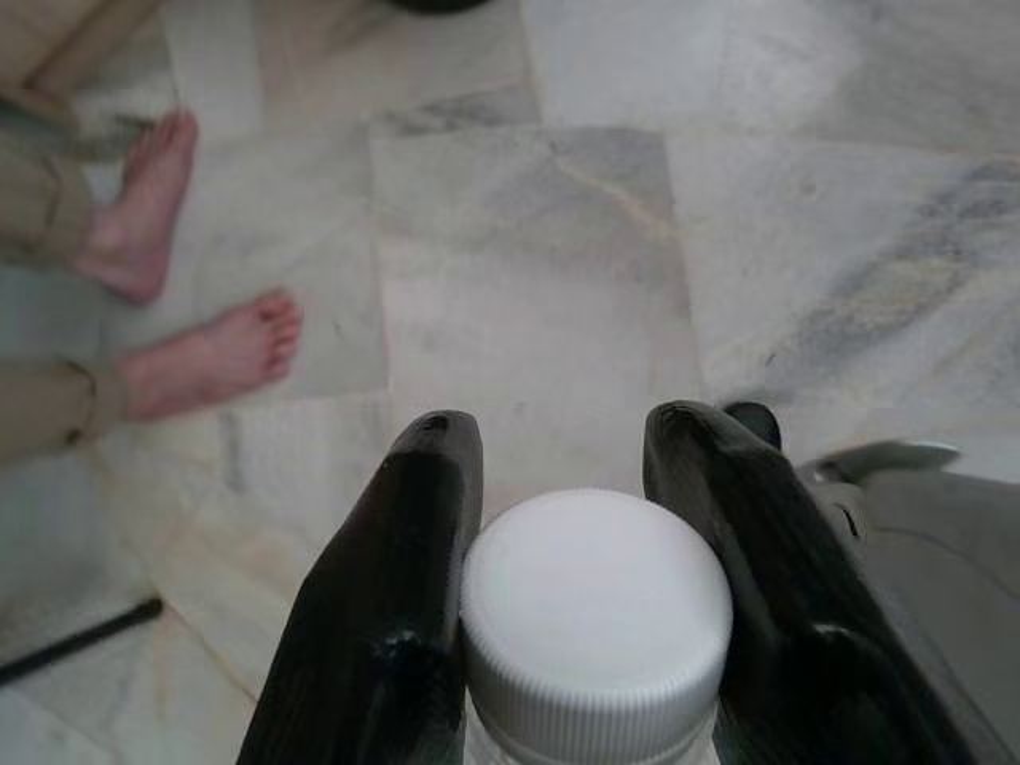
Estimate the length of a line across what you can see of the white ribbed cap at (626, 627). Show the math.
Actual size: about 2.6 cm
Edge pixels: (462, 627), (730, 627)
Size in pixels = 730 - 462 = 268 px
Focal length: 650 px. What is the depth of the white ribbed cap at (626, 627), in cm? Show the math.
Distance = focal length * actual size / size in pixels = 650 * 2.6 / 268 = 6.3 cm
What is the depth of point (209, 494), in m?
0.763
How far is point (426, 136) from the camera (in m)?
0.738
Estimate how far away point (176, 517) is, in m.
0.778
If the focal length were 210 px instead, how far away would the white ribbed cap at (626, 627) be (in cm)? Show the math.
Distance = focal length * actual size / size in pixels = 210 * 2.6 / 268 = 2.0 cm
